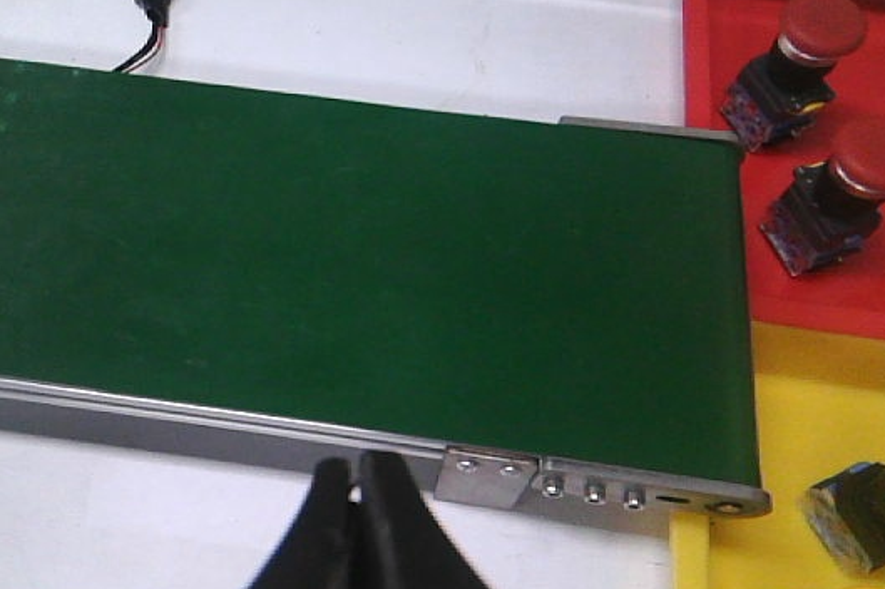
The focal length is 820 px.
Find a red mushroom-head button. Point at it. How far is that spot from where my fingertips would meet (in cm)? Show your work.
Where the fingertips would meet: pixel (376, 521), depth: about 11.7 cm
Red mushroom-head button: pixel (823, 22), depth: about 37.0 cm
Forward = object depth - fingertip depth = 37.0 - 11.7 = 25.3 cm
Right of the fingertips: about 20.6 cm
Down from the fingertips: about -15.3 cm
Total distance = sqrt(forward^2 + right^2 + down^2) = sqrt(25.3^2 + 20.6^2 + (-15.3)^2) = 36.0 cm
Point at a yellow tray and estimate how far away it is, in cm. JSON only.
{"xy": [823, 385], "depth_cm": 37.3}
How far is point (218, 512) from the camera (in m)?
0.351
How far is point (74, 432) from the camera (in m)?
0.350
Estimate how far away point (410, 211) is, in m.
0.337
